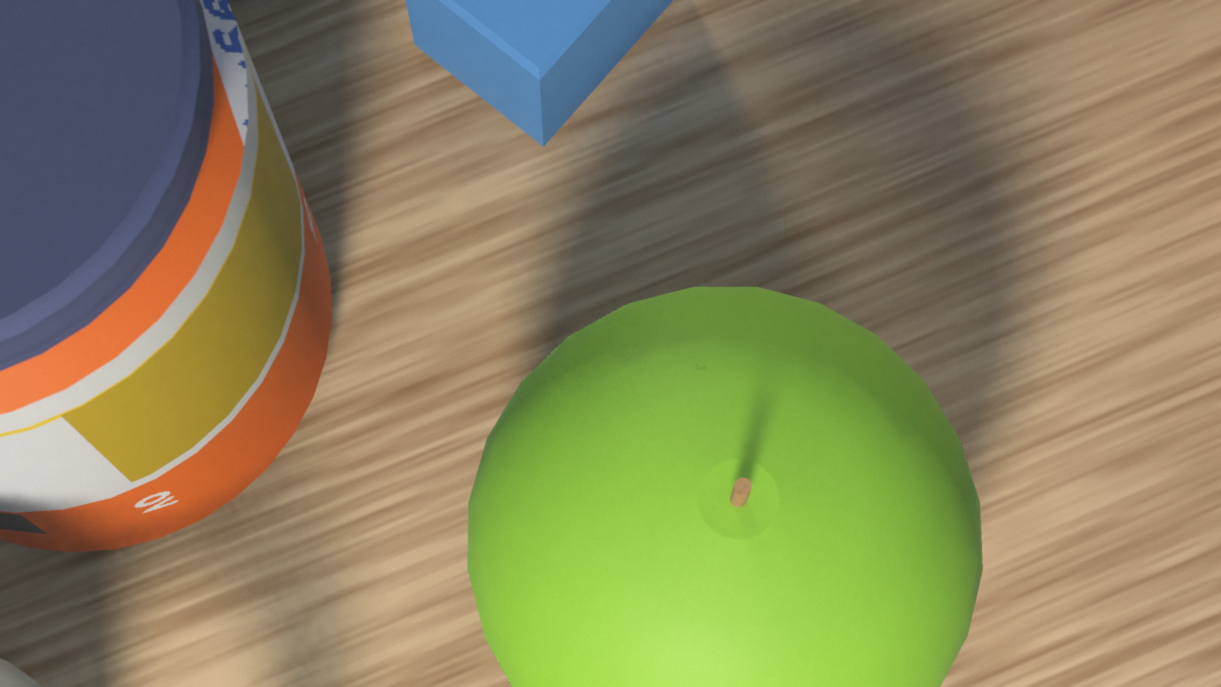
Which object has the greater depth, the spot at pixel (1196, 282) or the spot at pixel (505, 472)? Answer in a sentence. The spot at pixel (1196, 282) is farther.
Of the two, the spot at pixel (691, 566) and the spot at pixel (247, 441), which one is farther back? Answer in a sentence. The spot at pixel (247, 441) lies farther out.
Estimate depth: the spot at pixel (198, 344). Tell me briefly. About 32.3 cm.
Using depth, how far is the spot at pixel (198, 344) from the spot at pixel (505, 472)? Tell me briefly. Somewhere around 5.4 cm.
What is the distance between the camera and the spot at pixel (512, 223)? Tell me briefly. Approximately 42.0 cm.
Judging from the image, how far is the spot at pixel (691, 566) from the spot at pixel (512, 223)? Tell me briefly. roughly 11.1 cm
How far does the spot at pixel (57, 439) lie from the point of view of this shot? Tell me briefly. Roughly 31.8 cm.
